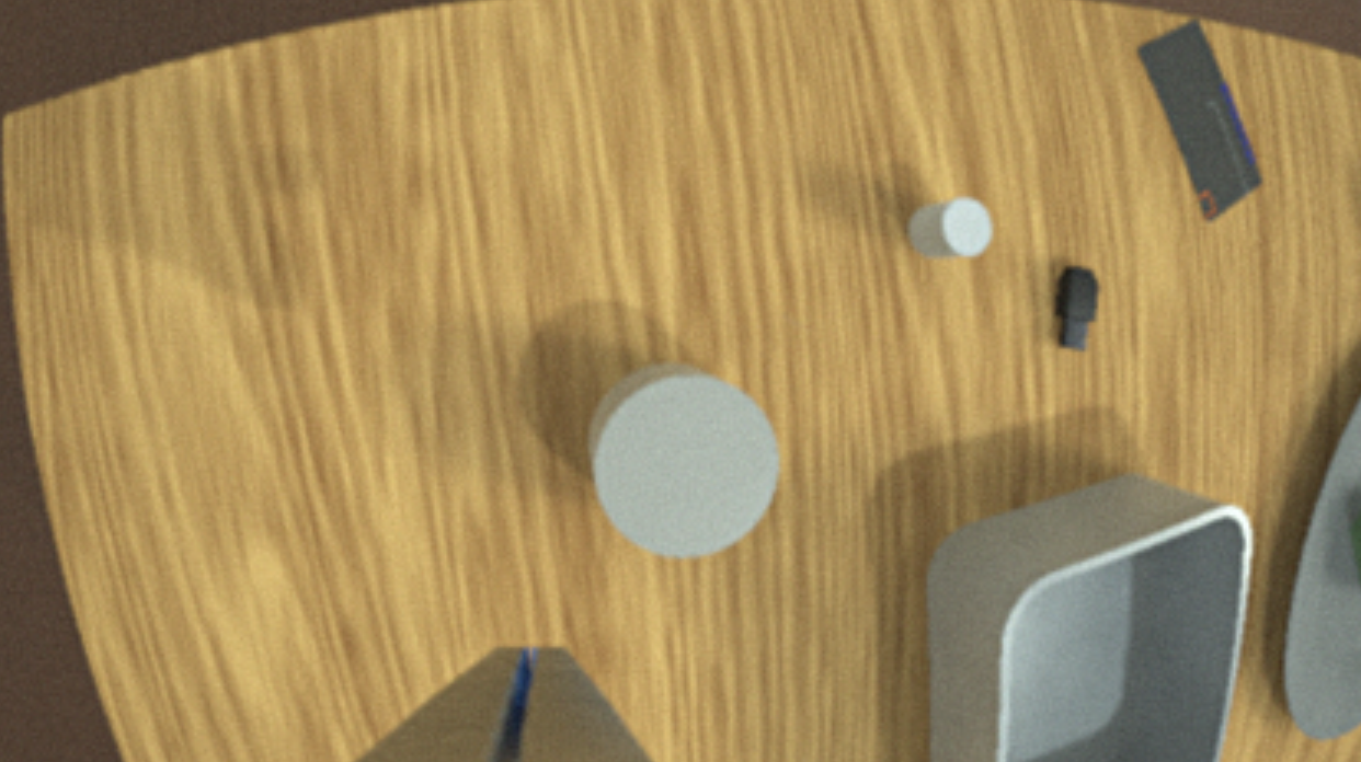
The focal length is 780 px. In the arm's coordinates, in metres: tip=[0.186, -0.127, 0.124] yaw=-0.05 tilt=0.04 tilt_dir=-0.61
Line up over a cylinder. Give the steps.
Cylinder: pixel (682, 461)
Going straight down, the gripper lands at: (542, 494)
Offset right in the picture ≈ 0.043 m
Offset up in the picture ≈ 0.019 m
Picture right, in the arm's axes = (cos(yaw), sin(yaw)) = (cos(-0.05), sin(-0.05)) = (0.999, -0.050)
Picture up, in the arm's axes = (-sin(yaw), cos(yaw)) = (0.050, 0.999)
Move = offset right × picture right + offset up × picture up = 0.043 × (0.999, -0.050) + 0.019 × (0.050, 0.999) = (0.044, 0.017) m
Target = tip + move = (0.186, -0.127) + (0.044, 0.017) = (0.230, -0.110) m
Distance to move = √(0.044² + 0.017²) = 0.047 m
Lined up before moving (within 0.02 m)? 0.047 ≥ 0.02, so no
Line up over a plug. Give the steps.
Plug: pixel (1076, 307)
Going straight down, the gripper lands at: (542, 494)
Offset right in the picture ≈ 0.209 m
Offset up in the picture ≈ 0.068 m
Picture right, in the arm's axes = (cos(yaw), sin(yaw)) = (cos(-0.05), sin(-0.05)) = (0.999, -0.050)
Picture up, in the arm's axes = (-sin(yaw), cos(yaw)) = (0.050, 0.999)
Move = offset right × picture right + offset up × picture up = 0.209 × (0.999, -0.050) + 0.068 × (0.050, 0.999) = (0.212, 0.057) m
Target = tip + move = (0.186, -0.127) + (0.212, 0.057) = (0.398, -0.070) m
Distance to move = √(0.212² + 0.057²) = 0.220 m
Lined up before moving (within 0.02 m)? 0.220 ≥ 0.02, so no
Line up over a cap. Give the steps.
Cap: pixel (951, 228)
Going straight down, the gripper lands at: (542, 494)
Offset right in the picture ≈ 0.140 m
Offset up in the picture ≈ 0.093 m
Picture right, in the arm's axes = (cos(yaw), sin(yaw)) = (cos(-0.05), sin(-0.05)) = (0.999, -0.050)
Picture up, in the arm's axes = (-sin(yaw), cos(yaw)) = (0.050, 0.999)
Move = offset right × picture right + offset up × picture up = 0.140 × (0.999, -0.050) + 0.093 × (0.050, 0.999) = (0.145, 0.086) m
Target = tip + move = (0.186, -0.127) + (0.145, 0.086) = (0.331, -0.041) m
Distance to move = √(0.145² + 0.086²) = 0.169 m
Lined up before moving (within 0.02 m)? 0.169 ≥ 0.02, so no
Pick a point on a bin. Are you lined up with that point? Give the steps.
Bin: pixel (1079, 674)
Going straight down, the gripper lands at: (542, 494)
Offset right in the picture ≈ 0.242 m
Offset up in the picture ≈ -0.097 m
Picture right, in the arm's axes = (cos(yaw), sin(yaw)) = (cos(-0.05), sin(-0.05)) = (0.999, -0.050)
Picture up, in the arm's axes = (-sin(yaw), cos(yaw)) = (0.050, 0.999)
Move = offset right × picture right + offset up × picture up = 0.242 × (0.999, -0.050) + (-0.097) × (0.050, 0.999) = (0.237, -0.109) m
Target = tip + move = (0.186, -0.127) + (0.237, -0.109) = (0.423, -0.236) m
Distance to move = √(0.237² + (-0.109)²) = 0.261 m
Lined up (within 0.02 m)? 0.261 ≥ 0.02, so no
